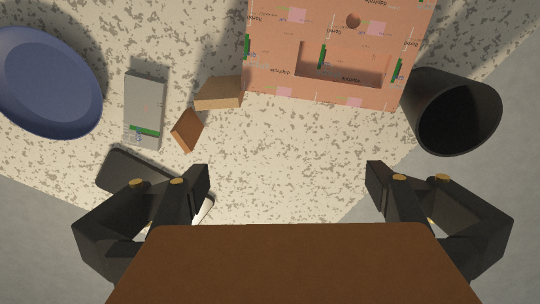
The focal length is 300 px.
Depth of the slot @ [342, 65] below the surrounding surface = 0.9cm
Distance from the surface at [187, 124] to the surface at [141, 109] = 6.4cm
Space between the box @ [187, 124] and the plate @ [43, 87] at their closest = 9.0cm
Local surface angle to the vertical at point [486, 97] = 7 deg
